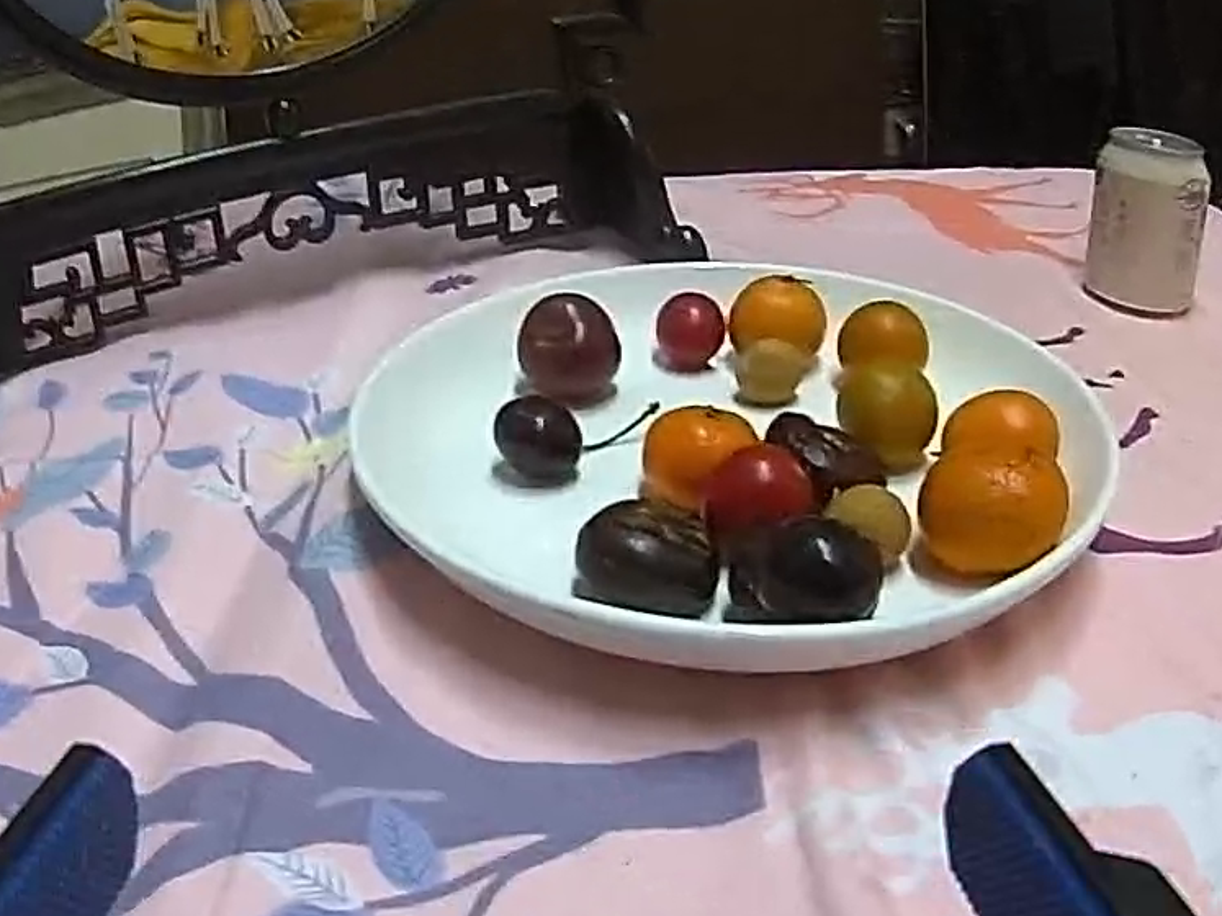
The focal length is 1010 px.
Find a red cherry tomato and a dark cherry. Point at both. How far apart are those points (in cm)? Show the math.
Red cherry tomato: pixel (750, 493), depth ≈ 27.8 cm
Dark cherry: pixel (568, 344), depth ≈ 37.2 cm
Offset across the image ≈ 7.1 cm
Depth offset = 37.2 - 27.8 = 9.4 cm
Straight-line distance = √(offset across the image² + depth offset²) = √(7.1² + 9.4²) = 11.8 cm
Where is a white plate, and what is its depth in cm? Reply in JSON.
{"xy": [432, 390], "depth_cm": 37.1}
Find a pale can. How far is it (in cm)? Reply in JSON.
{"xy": [1150, 197], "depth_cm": 42.7}
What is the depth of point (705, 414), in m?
0.313
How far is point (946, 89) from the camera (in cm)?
108.8
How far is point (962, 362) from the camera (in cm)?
37.6
